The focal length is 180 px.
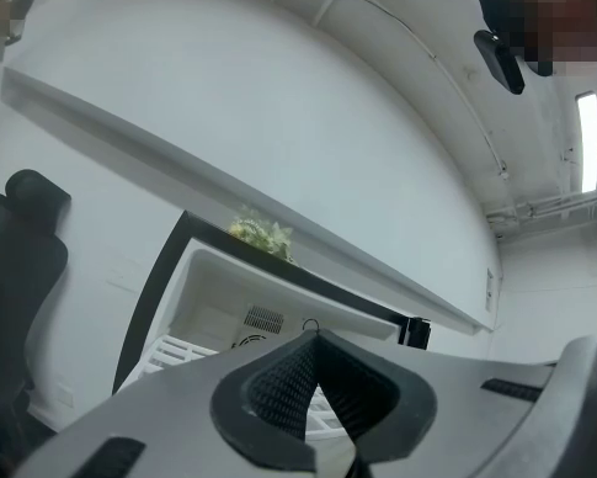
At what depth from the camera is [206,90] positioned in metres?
0.609

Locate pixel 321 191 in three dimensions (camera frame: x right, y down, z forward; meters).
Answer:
(0.095, -0.198, 0.754)

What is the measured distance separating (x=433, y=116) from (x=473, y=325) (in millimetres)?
2237

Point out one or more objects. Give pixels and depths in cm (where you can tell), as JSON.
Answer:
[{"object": "shelf", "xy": [172, 351]}, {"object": "small plant", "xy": [257, 233], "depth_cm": 39.8}]

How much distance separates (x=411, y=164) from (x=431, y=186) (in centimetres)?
27.1

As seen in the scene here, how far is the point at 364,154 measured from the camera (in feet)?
3.018

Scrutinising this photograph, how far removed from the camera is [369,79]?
1.130 meters

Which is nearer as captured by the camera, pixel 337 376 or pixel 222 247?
pixel 337 376

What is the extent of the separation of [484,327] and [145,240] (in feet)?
9.989

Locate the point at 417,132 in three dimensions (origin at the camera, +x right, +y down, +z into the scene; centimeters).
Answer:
(101.1, -93.3, 128.3)

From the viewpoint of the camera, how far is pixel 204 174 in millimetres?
640

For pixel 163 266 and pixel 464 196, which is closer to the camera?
pixel 163 266

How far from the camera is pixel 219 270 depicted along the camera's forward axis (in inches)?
8.65

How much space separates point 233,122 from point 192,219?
0.636 m

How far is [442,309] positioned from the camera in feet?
3.819

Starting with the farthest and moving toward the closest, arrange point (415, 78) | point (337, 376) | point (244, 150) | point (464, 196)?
point (464, 196) → point (415, 78) → point (244, 150) → point (337, 376)

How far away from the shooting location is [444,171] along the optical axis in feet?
4.579

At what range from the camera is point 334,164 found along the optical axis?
0.812 m
